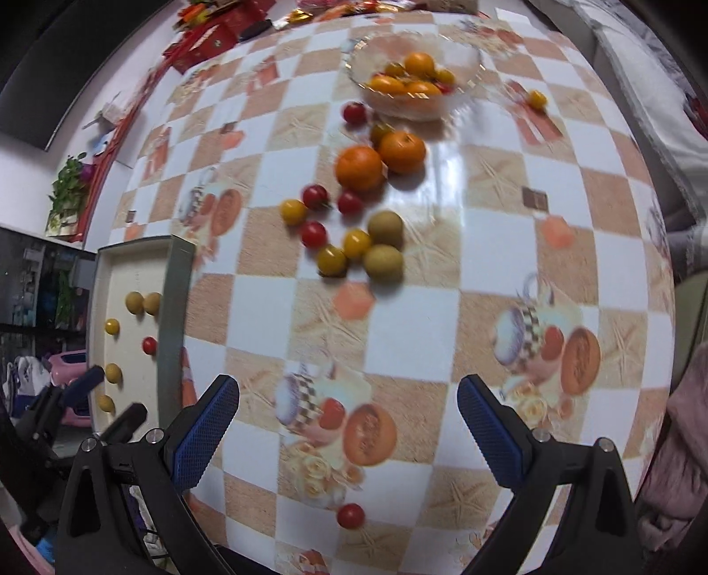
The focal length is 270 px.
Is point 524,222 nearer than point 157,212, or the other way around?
point 524,222

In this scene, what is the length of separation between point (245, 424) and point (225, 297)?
118 millimetres

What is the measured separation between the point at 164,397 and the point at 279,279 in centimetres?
16.9

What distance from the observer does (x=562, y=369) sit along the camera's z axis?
0.15 meters

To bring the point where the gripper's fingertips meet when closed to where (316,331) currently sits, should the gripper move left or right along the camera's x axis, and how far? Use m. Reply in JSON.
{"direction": "left", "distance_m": 0.025}

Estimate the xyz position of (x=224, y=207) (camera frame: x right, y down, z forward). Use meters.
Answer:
(-0.128, -0.098, 0.250)

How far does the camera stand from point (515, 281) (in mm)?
172

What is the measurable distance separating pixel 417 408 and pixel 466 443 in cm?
4.8

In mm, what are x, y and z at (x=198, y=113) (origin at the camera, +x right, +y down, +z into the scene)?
(-234, -295, 301)

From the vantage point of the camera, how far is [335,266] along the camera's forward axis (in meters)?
0.20

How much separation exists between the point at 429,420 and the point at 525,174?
21.4 cm

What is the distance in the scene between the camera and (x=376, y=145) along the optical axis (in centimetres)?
20.4

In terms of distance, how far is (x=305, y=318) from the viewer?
8.30 inches

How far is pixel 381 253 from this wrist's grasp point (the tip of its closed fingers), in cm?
8.7

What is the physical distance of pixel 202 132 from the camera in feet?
0.94

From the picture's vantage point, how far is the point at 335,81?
0.781 ft

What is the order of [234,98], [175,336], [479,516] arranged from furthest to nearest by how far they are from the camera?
[234,98] → [175,336] → [479,516]

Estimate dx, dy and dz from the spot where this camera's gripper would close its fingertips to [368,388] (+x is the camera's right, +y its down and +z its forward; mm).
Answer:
(14, 27, 63)

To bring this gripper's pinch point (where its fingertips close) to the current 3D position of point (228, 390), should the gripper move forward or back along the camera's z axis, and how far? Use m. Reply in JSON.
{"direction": "back", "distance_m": 0.037}

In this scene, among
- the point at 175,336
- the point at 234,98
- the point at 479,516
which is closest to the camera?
the point at 479,516

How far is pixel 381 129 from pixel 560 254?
0.18m

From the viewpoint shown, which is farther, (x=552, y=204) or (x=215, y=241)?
(x=215, y=241)

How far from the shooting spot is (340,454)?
7.50 inches

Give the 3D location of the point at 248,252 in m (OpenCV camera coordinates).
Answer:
(-0.090, -0.045, 0.233)

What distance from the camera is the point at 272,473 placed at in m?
0.20

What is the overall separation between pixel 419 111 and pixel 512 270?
0.486 ft
